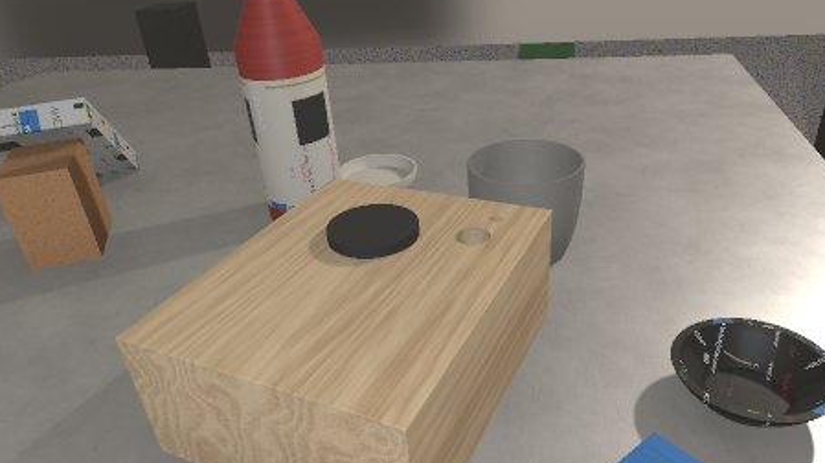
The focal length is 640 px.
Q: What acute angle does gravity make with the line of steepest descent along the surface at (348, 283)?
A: Approx. 90 degrees
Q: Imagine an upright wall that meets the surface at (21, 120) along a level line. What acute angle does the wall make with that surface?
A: Approx. 34 degrees
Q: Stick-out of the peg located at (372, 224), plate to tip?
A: Approx. 0.007 metres
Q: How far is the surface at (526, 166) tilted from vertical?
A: Approx. 2 degrees
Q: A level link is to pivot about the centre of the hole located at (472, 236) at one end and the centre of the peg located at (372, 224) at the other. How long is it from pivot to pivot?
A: Approx. 0.057 metres
